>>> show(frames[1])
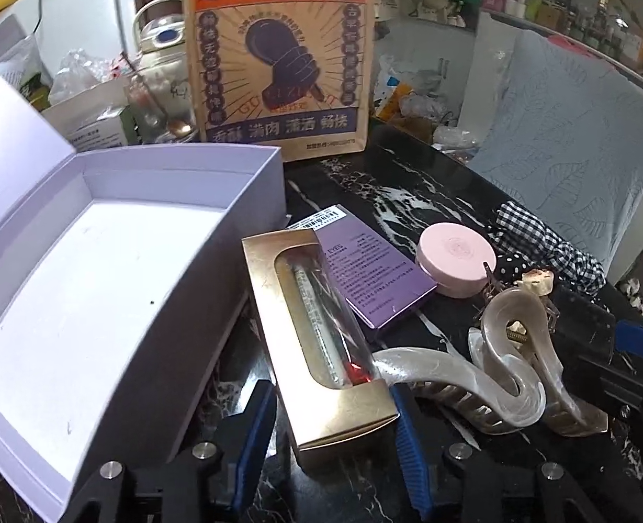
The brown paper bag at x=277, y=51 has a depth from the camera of 8.5 inches.
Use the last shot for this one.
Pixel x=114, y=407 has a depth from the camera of 3.2 inches.
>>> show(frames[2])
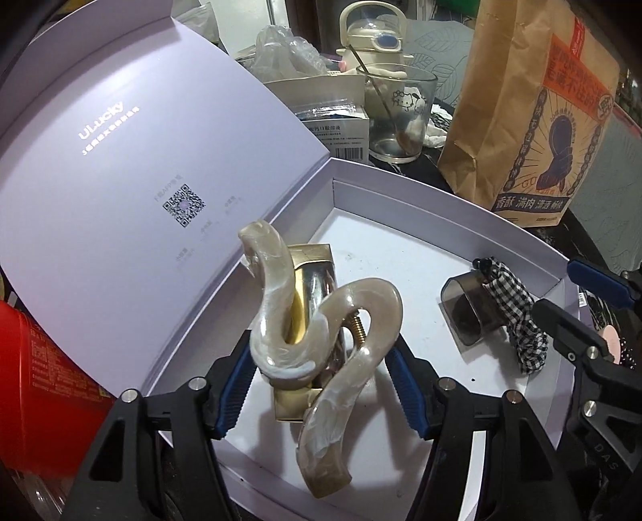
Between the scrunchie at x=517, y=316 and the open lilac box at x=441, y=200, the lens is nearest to the scrunchie.
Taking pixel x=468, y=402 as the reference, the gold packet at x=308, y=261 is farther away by 3.3 inches.
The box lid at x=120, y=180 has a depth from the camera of 3.8 inches.
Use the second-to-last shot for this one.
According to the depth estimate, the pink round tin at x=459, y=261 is 6.9 inches from the camera.
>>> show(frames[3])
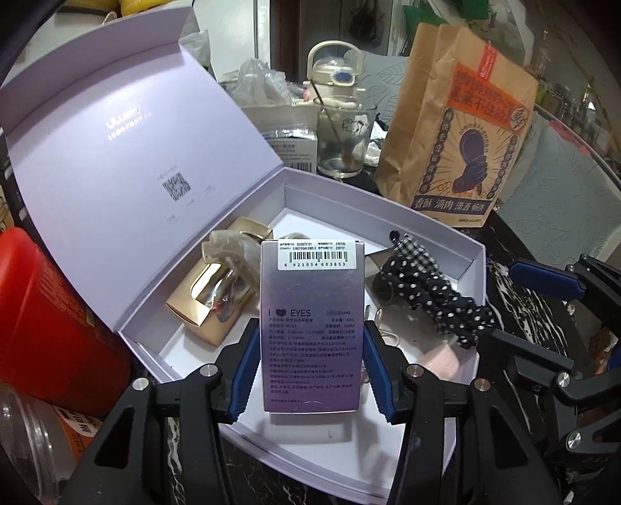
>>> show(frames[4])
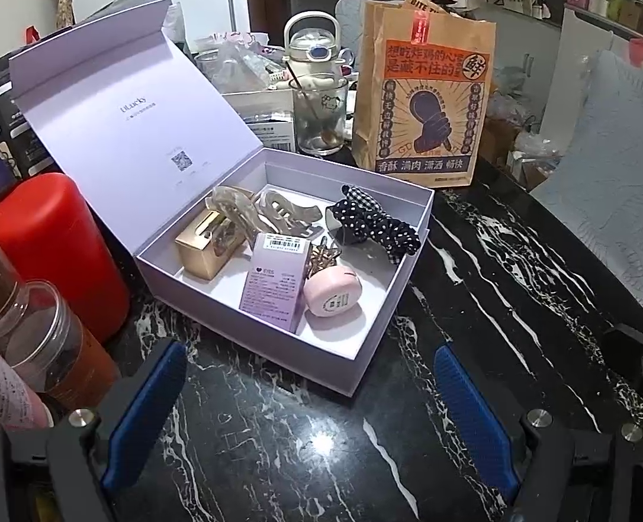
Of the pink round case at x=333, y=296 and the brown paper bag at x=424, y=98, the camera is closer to the pink round case.
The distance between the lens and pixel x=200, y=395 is 11.0 inches.
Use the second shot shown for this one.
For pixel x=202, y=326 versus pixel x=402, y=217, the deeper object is pixel x=402, y=217.
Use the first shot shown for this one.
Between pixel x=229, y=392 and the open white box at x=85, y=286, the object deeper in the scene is the open white box at x=85, y=286.
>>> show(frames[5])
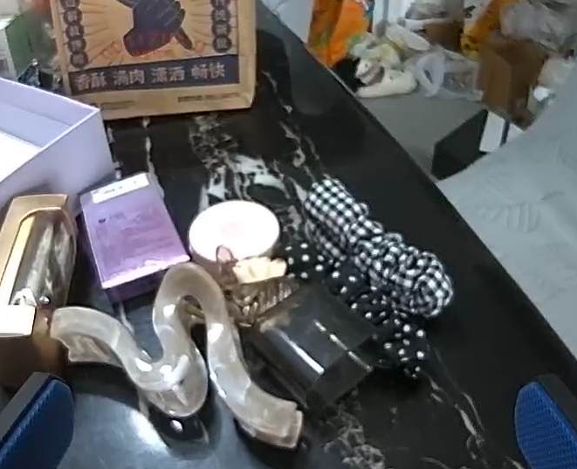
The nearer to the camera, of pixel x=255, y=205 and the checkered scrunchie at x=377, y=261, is the checkered scrunchie at x=377, y=261.
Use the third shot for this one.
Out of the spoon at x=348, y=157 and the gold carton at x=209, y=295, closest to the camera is the gold carton.
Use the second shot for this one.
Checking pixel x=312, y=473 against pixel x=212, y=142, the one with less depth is pixel x=312, y=473.
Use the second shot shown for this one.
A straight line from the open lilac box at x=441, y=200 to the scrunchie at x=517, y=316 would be 3.8 inches long.
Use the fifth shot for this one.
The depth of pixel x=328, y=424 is 9.2 inches.
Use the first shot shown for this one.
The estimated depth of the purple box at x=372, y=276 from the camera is 6.9 inches.
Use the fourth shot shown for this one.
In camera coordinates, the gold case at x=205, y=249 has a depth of 13.3 inches.
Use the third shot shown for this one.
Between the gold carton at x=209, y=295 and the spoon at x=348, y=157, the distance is 11.0 inches.
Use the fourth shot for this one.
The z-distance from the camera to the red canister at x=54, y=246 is 8.9 inches.
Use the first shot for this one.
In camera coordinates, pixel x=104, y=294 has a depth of 7.2 inches.
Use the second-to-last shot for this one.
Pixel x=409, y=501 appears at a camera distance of 8.6 inches.
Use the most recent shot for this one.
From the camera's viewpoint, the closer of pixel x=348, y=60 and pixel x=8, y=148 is pixel x=8, y=148.
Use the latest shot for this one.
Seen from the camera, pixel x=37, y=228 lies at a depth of 10.7 inches.
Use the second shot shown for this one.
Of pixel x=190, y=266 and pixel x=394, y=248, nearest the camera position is pixel x=190, y=266.
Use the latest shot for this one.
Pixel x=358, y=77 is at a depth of 75.5 inches.
